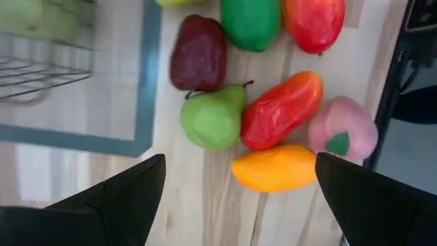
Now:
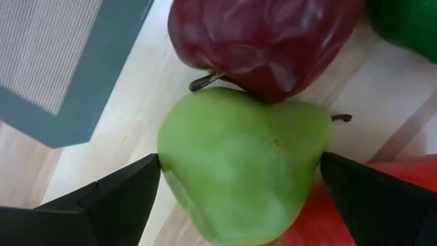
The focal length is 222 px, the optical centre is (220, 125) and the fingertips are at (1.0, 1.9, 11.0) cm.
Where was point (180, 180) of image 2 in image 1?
[194, 133]
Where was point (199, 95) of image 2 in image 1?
[188, 100]
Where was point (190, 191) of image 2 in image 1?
[198, 134]
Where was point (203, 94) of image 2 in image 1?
[190, 99]
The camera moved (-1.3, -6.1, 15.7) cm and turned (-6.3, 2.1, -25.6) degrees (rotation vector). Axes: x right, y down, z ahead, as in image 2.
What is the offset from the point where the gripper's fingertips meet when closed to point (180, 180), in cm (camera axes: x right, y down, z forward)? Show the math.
Same point in image 1: (194, 133)
Lens distortion: small
Corrected for the turn = (194, 133) rotated by (6.3, -2.1, 25.6) degrees = (190, 95)
Shift in y = 95 - 180 = -85 px
Pixels from centre = 95 - 125 = -30 px
Depth = (focal length * move down - pixels from centre * move ahead) / shift = (222 * (-6.1) - (-30) * 15.7) / (-85) = (-1354.2 - (-471)) / (-85) = -883.2 / (-85) = 10.4 cm
Right of the camera = (x - centre x) * depth / focal length = (180 - 220) * 10.4 / 222 = -1.9 cm
Down from the camera = (y - centre y) * depth / focal length = (180 - 125) * 10.4 / 222 = 2.6 cm
Offset = (right, down, depth) - fingertips = (-1.9, 2.6, 10.4) - (1.0, 1.9, 11.0) = (-2.9, 0.7, -0.6) cm
Would closing now pinch that exact spot? maybe
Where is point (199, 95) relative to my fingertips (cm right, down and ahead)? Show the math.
Same point in image 1: (188, 100)
Lens distortion: small, but the parallax is too slight for a reliable depth
Depth: about 10.6 cm
Right of the camera = (x - centre x) * depth / focal length = (199 - 220) * 10.6 / 222 = -1.0 cm
Down from the camera = (y - centre y) * depth / focal length = (95 - 125) * 10.6 / 222 = -1.4 cm
Offset = (right, down, depth) - fingertips = (-1.0, -1.4, 10.6) - (1.0, 1.9, 11.0) = (-2.0, -3.3, -0.4) cm
Would closing now pinch that exact spot? no
